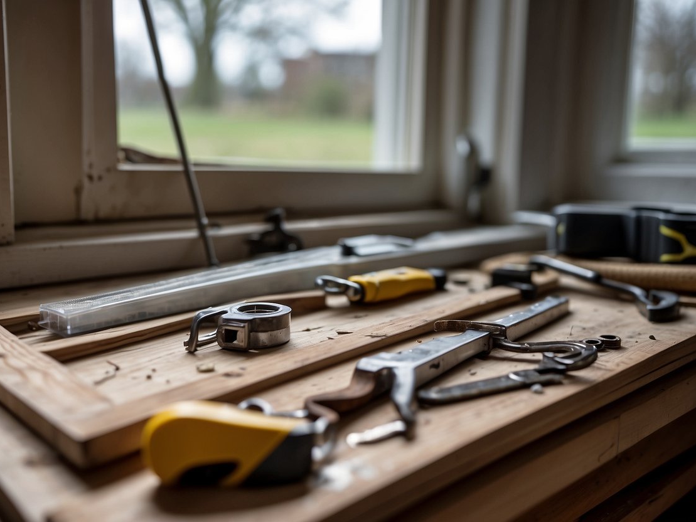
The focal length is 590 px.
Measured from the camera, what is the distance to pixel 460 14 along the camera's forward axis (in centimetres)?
135

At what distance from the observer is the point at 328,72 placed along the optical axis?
128cm

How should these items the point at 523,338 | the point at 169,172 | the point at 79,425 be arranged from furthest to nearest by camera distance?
the point at 169,172, the point at 523,338, the point at 79,425

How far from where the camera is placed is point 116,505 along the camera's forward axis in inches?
13.4

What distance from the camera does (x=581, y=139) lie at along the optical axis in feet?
4.65

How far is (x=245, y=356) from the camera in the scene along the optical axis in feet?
1.85

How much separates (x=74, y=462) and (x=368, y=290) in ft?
1.45

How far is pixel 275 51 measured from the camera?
1.19 metres

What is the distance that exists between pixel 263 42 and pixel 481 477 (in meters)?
0.97

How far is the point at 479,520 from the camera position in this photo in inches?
17.1

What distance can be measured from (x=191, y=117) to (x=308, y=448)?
0.88m

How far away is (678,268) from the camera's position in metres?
0.88

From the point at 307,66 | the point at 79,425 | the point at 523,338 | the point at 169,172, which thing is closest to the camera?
the point at 79,425

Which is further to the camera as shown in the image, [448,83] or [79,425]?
[448,83]

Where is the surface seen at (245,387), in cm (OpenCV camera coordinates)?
(-8, 10, 47)

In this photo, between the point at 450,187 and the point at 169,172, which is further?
the point at 450,187

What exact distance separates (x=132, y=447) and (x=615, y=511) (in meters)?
0.52

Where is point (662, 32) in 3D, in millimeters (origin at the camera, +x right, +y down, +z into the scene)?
(700, -509, 1308)

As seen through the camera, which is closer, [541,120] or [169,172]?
[169,172]

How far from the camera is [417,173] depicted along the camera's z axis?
136cm

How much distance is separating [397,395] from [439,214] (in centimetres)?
92

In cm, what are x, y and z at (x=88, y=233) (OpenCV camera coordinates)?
(-38, -4, 87)

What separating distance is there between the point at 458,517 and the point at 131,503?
22 centimetres
